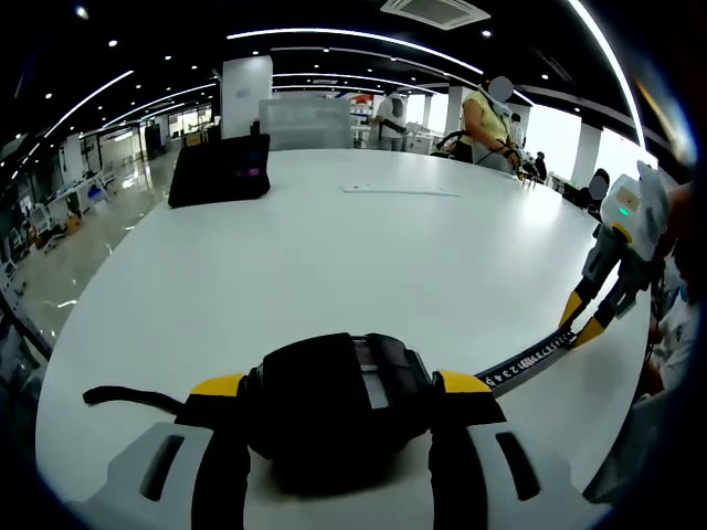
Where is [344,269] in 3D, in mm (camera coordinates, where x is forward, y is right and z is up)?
(266, -4, -2)

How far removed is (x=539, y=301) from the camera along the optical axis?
0.231m

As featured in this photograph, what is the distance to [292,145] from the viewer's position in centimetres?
99.8

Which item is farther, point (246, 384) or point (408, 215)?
point (408, 215)

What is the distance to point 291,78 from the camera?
4.874 m

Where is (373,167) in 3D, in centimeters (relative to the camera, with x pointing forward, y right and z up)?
(71.7, 8.7, 33.3)

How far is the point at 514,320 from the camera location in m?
0.208

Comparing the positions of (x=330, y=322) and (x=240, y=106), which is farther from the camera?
(x=240, y=106)

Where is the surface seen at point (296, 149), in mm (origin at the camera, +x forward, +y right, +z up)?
(994, -242, 565)

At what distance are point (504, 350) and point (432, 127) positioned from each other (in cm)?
674.5

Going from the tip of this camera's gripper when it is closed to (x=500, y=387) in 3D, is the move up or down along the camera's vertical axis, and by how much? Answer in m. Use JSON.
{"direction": "down", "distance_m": 0.037}

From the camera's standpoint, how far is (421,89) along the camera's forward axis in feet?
16.536

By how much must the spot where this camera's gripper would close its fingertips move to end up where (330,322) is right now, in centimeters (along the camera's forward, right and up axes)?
(8.8, -1.8, 1.0)

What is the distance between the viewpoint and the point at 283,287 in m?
0.235

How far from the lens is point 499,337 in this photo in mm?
191

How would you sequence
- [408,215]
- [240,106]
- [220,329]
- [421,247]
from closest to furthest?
[220,329] → [421,247] → [408,215] → [240,106]

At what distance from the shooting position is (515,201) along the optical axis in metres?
0.624

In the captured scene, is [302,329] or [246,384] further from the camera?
[302,329]

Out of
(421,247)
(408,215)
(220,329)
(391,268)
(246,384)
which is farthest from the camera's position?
(408,215)

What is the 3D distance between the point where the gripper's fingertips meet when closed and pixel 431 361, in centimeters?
9.0

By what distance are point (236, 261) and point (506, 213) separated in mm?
616

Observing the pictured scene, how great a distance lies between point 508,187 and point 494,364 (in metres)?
0.989

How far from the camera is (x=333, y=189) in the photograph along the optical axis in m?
0.494

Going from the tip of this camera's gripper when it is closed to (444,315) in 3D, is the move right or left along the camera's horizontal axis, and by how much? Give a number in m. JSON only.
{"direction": "right", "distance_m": 0.093}

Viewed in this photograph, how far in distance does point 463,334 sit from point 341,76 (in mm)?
7255

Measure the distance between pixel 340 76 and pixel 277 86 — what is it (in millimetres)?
1811

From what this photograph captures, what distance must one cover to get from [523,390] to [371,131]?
316.2 cm
